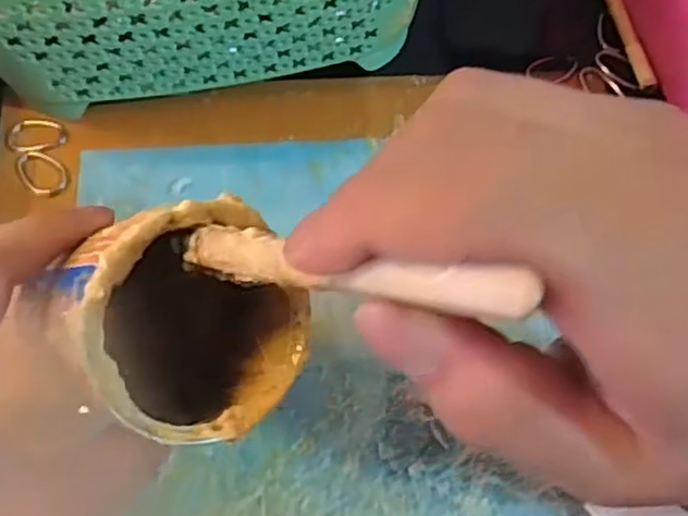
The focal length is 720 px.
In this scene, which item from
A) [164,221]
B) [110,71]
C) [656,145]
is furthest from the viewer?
[110,71]

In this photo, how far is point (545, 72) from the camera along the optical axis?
0.40 meters

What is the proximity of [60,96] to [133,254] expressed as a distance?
0.20 metres

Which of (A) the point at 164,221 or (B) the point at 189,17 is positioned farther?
(B) the point at 189,17

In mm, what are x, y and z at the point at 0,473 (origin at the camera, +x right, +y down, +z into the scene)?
(-95, 59, 212)

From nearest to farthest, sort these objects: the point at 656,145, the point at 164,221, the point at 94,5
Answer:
the point at 656,145 → the point at 164,221 → the point at 94,5

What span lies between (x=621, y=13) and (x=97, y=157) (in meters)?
0.31

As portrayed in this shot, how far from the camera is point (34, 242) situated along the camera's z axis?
22.2 cm

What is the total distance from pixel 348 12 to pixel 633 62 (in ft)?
0.57

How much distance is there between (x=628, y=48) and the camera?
403 millimetres

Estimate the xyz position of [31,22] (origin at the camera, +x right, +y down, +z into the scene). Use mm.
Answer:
(-133, -101, 307)

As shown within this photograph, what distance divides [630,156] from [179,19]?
0.24m

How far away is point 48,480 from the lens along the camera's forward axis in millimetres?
220

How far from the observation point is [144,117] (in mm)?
385

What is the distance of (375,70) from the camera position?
15.82 inches

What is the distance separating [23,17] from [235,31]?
0.293 feet

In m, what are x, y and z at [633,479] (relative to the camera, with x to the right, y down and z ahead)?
(0.057, 0.043, 0.143)

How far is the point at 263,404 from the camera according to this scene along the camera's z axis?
21.3cm

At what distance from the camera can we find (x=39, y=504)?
218 mm

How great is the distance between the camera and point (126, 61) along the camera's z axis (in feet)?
1.12

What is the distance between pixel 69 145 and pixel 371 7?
0.17 m

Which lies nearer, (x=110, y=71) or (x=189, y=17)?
(x=189, y=17)
